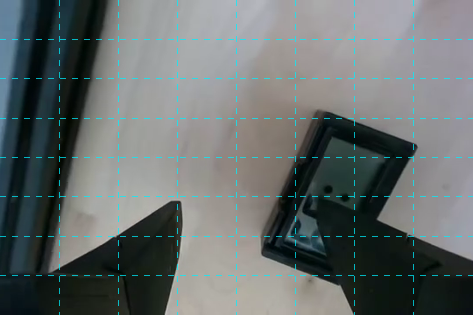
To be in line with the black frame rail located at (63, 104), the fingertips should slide 7.2 centimeters to the left.
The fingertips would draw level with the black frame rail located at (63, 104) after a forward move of 1.3 centimeters.
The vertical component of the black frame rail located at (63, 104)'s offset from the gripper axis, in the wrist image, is 3.9 centimeters up.
